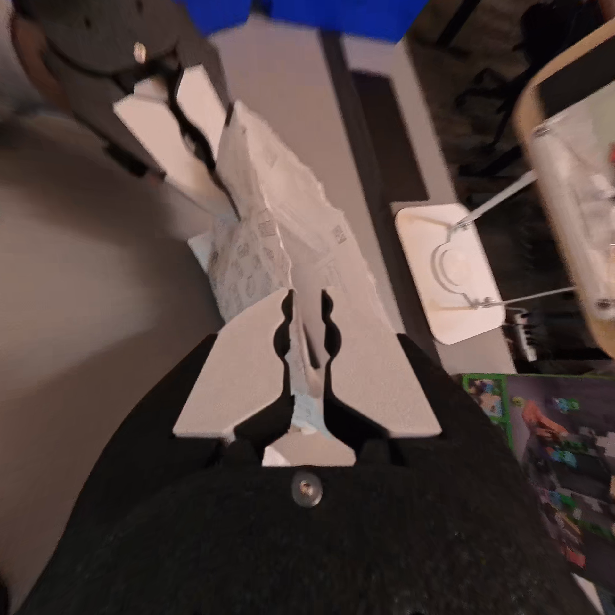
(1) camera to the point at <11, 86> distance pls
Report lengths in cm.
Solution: 18.4 cm
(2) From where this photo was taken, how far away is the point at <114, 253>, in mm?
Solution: 269 mm
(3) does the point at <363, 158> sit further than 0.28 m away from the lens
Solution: Yes
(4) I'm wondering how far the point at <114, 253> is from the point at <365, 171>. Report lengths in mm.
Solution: 363 mm
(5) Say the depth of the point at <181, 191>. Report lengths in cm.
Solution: 17.8 cm
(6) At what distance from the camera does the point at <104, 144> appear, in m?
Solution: 0.287 m
